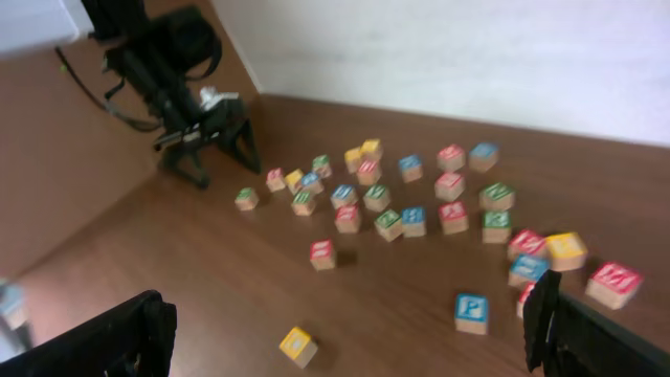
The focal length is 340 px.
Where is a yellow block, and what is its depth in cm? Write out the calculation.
Position in the image: (294, 344)
Opposite edges: (286, 354), (303, 331)
Apparent size = sqrt((303 - 286)^2 + (354 - 331)^2) = 29 px
Physical size: about 3.3 cm
Depth = focal length * physical size / apparent size = 340 * 3.3 / 29 = 38.7 cm
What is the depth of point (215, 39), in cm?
45.5
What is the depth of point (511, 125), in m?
0.63
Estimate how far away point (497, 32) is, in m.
0.53
